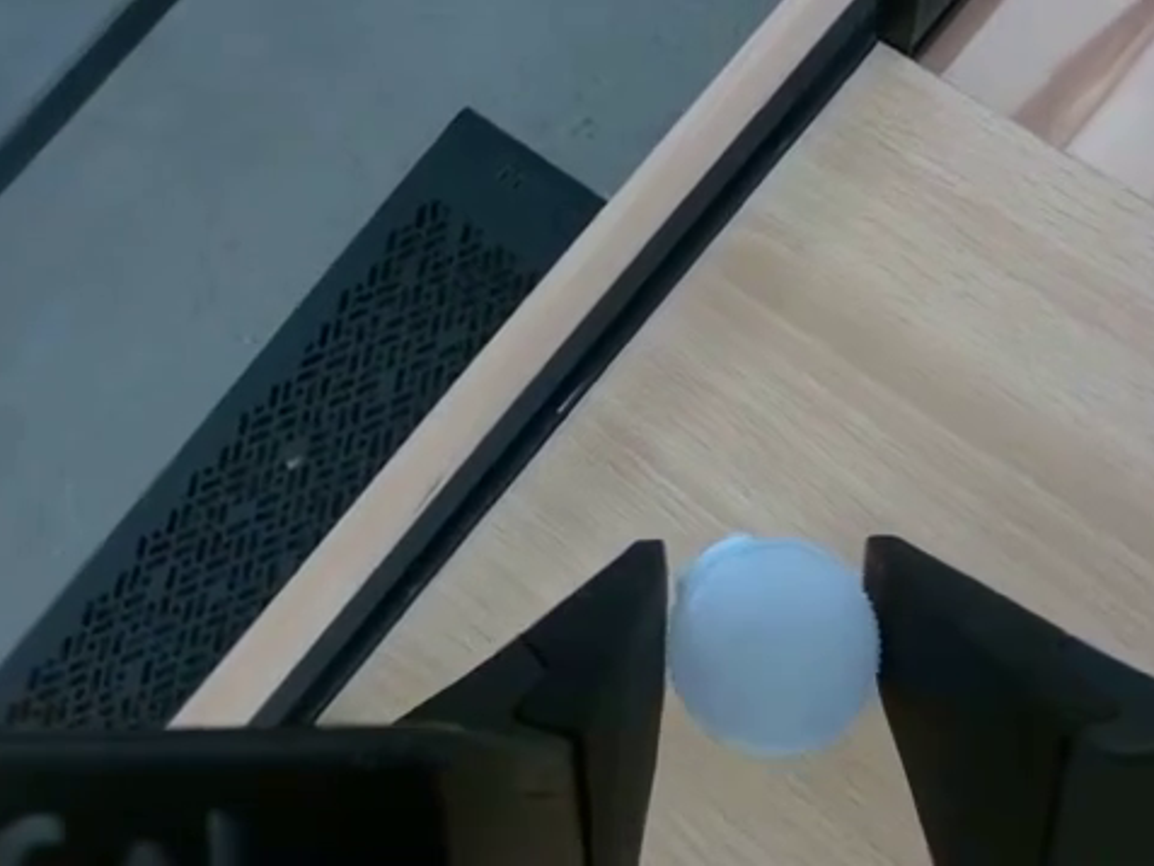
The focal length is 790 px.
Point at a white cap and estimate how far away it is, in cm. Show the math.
Location: (775, 647)
Edges: (764, 755), (783, 538)
Size in the image = sqrt((783 - 764)^2 + (755 - 538)^2) = 218 px
Real size ≈ 2.6 cm
Distance = focal length * real size / size in the image = 790 * 2.6 / 218 = 9.4 cm
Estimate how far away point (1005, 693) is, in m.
0.07
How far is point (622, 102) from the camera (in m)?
1.21
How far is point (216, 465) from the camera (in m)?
0.52
